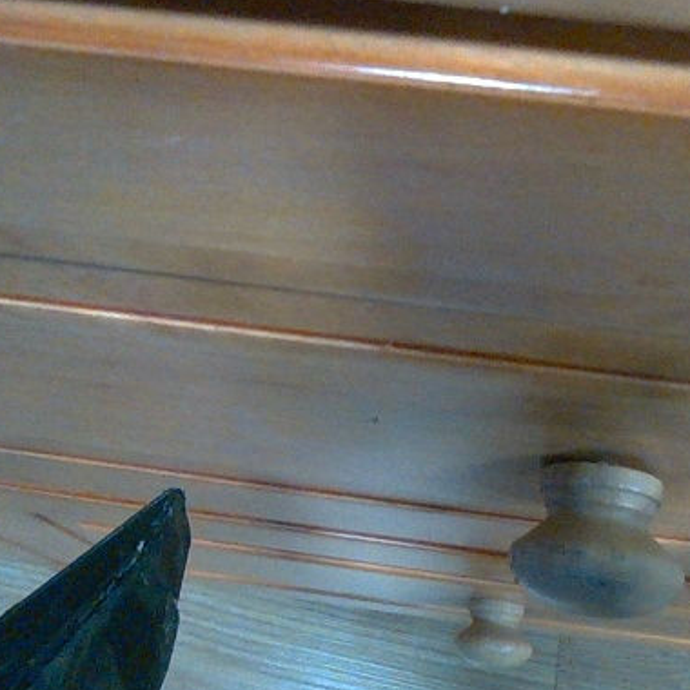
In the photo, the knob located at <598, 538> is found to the right of the gripper.
